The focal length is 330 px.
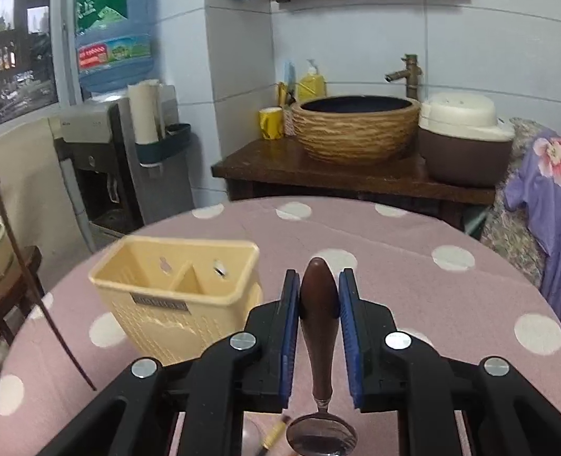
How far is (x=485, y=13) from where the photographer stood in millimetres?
731

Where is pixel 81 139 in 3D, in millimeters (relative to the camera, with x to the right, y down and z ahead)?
(-629, -254, 844)

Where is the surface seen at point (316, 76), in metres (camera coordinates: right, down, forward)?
(0.123, -0.547, 1.075)

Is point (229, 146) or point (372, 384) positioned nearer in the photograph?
point (372, 384)

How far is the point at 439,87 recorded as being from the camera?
944 millimetres

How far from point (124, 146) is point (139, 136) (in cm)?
5.6

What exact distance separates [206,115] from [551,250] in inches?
39.90

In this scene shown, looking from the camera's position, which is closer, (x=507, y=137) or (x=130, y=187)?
(x=507, y=137)

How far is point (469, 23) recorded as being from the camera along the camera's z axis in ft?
2.549

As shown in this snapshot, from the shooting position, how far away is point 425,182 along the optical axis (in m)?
0.689

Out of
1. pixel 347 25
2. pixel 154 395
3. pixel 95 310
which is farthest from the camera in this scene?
pixel 347 25

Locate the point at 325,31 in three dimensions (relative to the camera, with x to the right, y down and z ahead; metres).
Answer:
(0.149, -0.712, 1.018)

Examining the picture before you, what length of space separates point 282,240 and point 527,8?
1.086 metres

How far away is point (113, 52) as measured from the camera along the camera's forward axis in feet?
2.439

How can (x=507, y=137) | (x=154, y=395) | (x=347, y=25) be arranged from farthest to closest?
(x=347, y=25)
(x=507, y=137)
(x=154, y=395)

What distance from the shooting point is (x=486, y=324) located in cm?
32.5

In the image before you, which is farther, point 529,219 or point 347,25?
point 347,25

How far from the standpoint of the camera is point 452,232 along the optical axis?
19.91 inches

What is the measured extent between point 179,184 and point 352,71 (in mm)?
736

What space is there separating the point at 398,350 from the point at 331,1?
4.003 feet

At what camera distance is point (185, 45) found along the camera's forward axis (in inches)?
33.68

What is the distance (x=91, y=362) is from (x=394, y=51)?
1.179 m

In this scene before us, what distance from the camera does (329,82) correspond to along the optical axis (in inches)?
43.76
